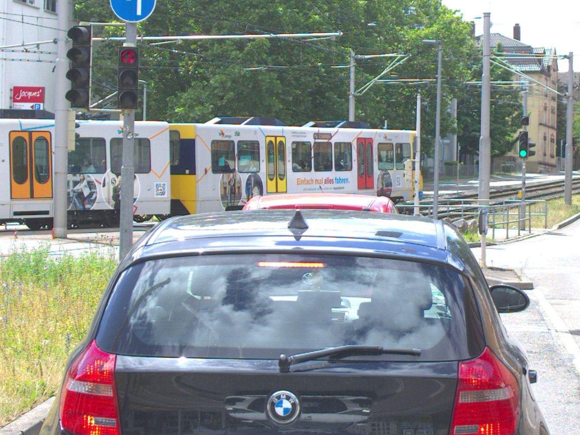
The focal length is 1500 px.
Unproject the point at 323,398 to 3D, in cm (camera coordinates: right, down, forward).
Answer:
(10, 52, 435)

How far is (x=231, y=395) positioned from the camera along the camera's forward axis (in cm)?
436

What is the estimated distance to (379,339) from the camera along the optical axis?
5018mm

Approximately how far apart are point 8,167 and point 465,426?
137 feet

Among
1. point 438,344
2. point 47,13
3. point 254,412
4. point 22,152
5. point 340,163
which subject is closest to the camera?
point 254,412

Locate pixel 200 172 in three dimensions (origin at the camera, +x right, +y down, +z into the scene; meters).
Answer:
(-3.00, -1.51, 50.38)

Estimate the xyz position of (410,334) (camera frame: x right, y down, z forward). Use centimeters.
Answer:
(40, 39, 498)

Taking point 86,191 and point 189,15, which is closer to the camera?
point 86,191

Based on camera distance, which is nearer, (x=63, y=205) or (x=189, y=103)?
(x=63, y=205)

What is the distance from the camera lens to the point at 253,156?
5219 centimetres

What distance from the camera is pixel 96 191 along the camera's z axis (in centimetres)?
4690

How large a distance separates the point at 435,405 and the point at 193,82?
7449cm

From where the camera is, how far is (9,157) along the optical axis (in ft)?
147

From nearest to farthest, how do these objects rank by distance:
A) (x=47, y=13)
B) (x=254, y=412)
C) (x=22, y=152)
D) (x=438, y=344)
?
1. (x=254, y=412)
2. (x=438, y=344)
3. (x=22, y=152)
4. (x=47, y=13)

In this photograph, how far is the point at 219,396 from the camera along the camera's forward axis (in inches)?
172

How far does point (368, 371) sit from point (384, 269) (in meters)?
0.38

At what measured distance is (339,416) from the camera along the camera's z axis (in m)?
4.52

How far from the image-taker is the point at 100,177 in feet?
154

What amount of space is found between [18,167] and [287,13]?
29.5 metres

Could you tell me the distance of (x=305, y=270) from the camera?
482 cm

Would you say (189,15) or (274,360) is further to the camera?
(189,15)

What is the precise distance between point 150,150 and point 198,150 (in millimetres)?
1603

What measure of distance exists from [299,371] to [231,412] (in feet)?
0.77
